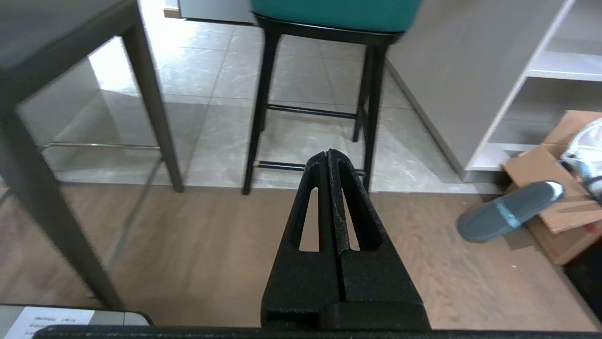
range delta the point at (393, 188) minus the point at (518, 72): 26.5cm.
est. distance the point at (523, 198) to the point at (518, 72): 36.0cm.
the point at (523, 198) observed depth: 88.1cm.
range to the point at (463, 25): 107.1cm.
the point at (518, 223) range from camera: 86.8cm.
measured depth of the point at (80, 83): 123.4cm.
